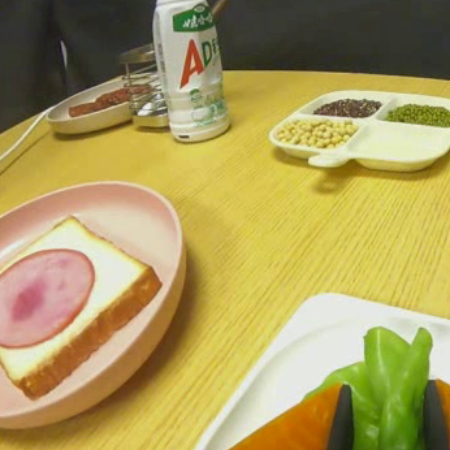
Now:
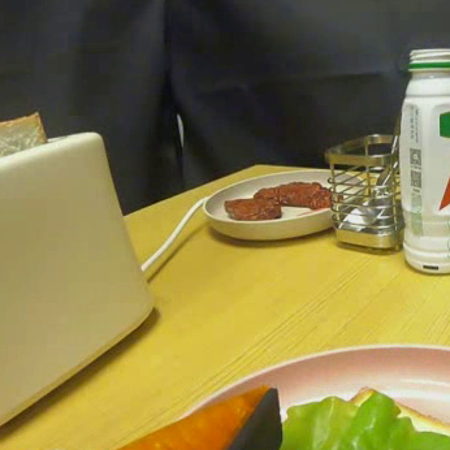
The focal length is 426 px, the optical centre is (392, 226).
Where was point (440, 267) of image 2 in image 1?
[190, 136]
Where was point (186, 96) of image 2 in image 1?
[67, 27]
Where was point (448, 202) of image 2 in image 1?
[186, 81]
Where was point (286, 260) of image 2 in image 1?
[94, 145]
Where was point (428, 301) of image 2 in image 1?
[170, 162]
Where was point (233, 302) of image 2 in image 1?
[48, 182]
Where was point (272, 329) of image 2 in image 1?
hidden
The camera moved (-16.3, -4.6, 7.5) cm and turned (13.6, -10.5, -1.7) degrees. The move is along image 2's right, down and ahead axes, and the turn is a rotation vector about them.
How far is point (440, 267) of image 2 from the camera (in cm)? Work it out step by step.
Same point in image 1: (190, 136)
Lens distortion: too large to triangulate
Depth ≈ 34.9 cm
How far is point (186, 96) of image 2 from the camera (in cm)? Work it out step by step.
Same point in image 1: (67, 27)
Lens distortion: too large to triangulate
Depth ≈ 88.4 cm
